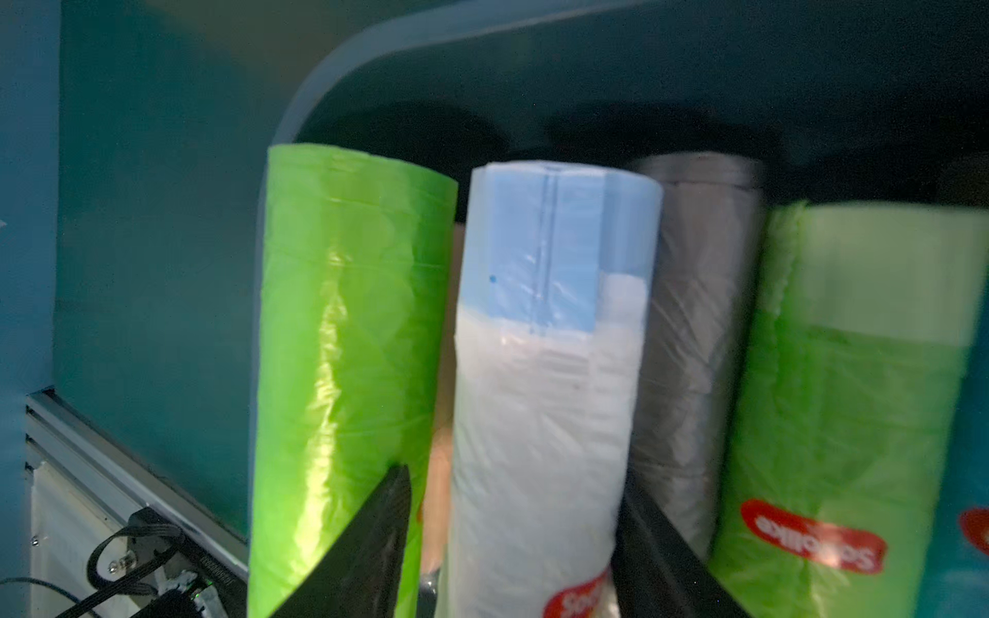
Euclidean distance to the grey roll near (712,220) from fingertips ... 3.3 in
